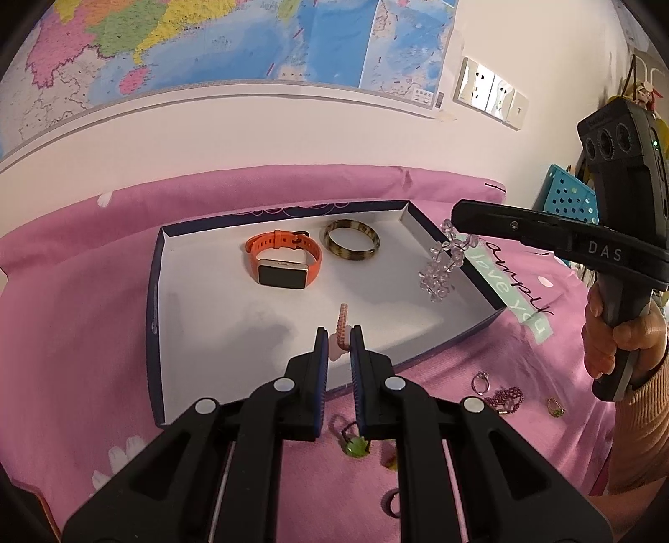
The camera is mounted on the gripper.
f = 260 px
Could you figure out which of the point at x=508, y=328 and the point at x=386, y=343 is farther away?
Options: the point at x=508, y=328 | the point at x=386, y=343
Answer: the point at x=508, y=328
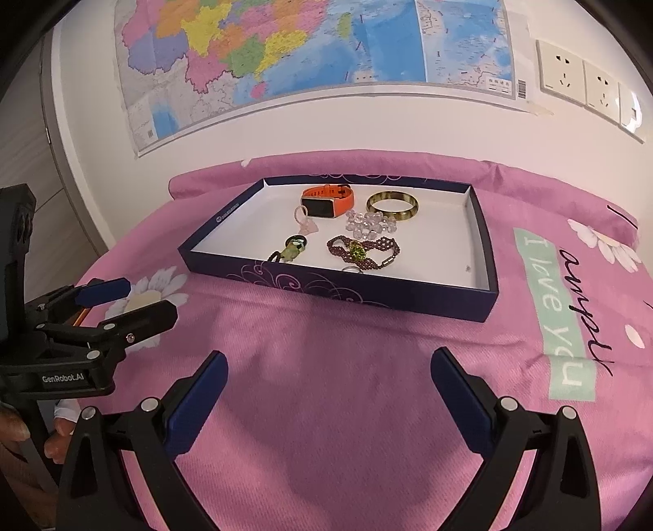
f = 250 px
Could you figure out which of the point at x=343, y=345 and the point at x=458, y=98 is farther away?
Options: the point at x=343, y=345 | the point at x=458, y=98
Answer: the point at x=458, y=98
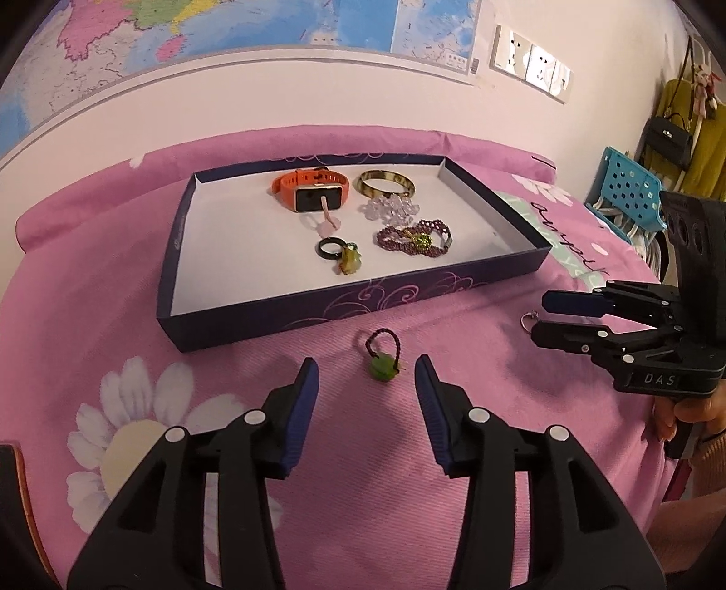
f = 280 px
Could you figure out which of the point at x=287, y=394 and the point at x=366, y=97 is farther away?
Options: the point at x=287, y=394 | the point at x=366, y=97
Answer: the point at x=366, y=97
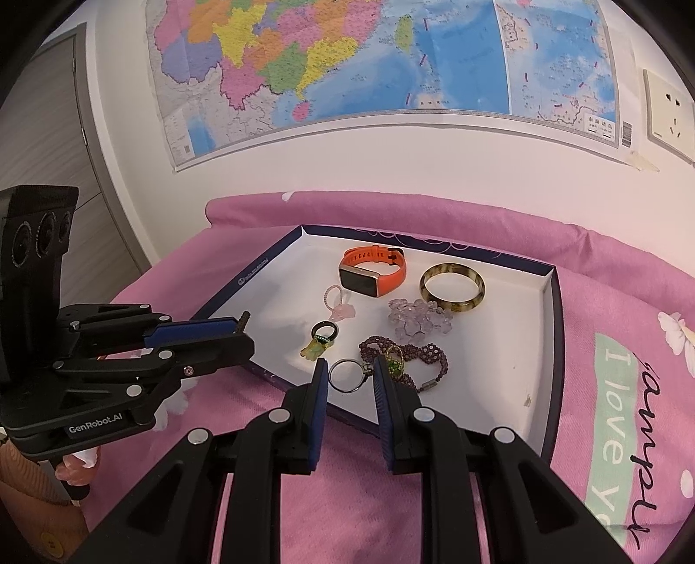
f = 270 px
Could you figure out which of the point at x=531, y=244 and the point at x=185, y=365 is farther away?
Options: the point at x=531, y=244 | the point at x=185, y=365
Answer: the point at x=531, y=244
